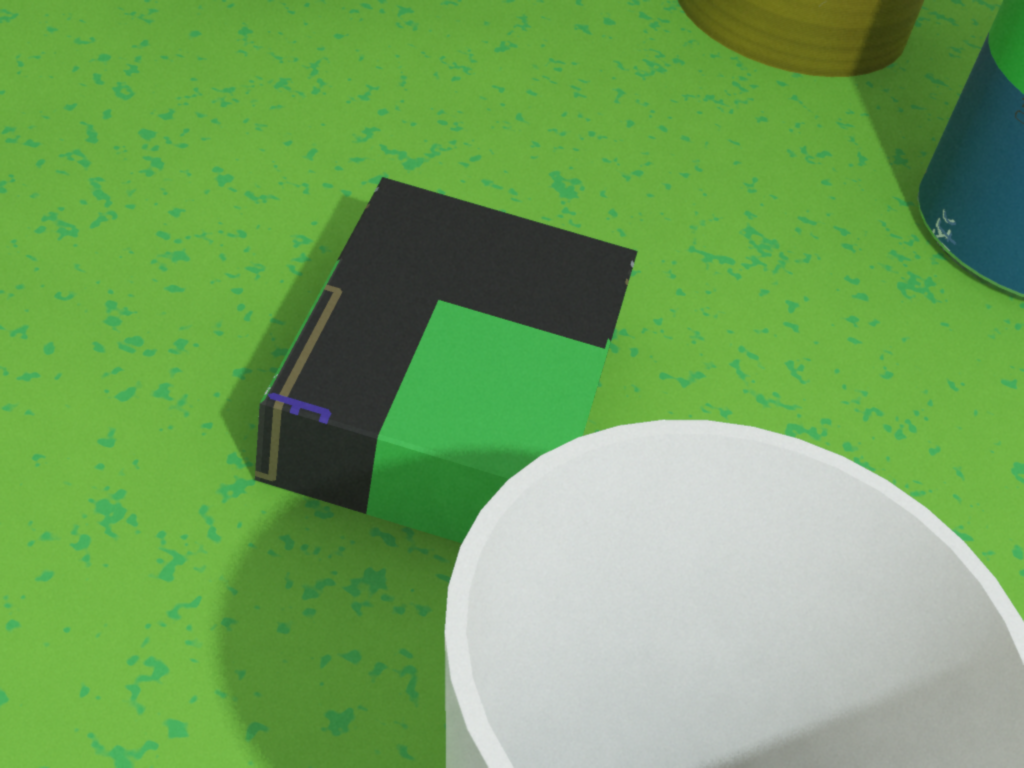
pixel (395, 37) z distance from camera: 485 millimeters
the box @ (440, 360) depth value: 343 millimeters
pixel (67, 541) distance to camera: 324 millimeters
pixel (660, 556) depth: 258 millimeters
